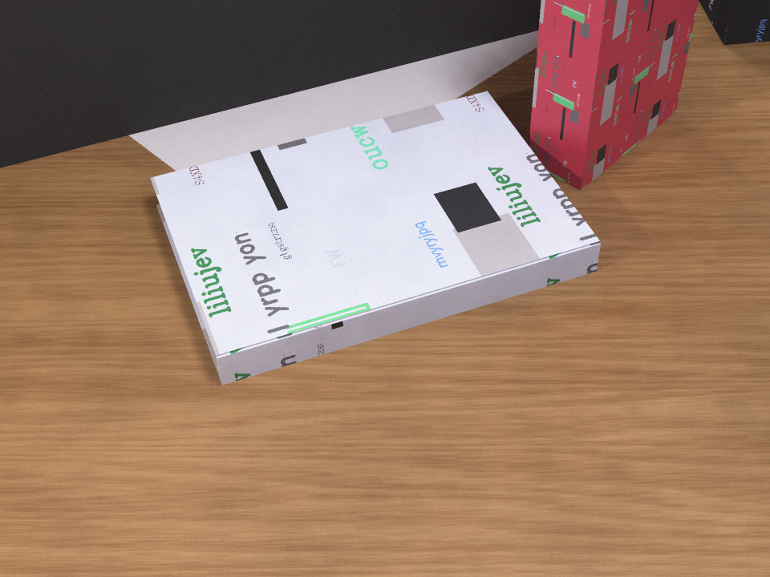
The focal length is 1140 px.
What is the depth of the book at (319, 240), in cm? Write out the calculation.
Real span ≈ 19.3 cm
Edge pixels: (184, 281), (547, 171)
Apparent span = √((547 - 184)² + (281 - 171)²) = 379 px
Depth = focal length × real span / apparent span = 1140 × 19.3 / 379 = 58.1 cm
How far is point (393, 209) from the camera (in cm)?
56.8
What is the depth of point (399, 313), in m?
0.530
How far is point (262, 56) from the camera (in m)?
0.644
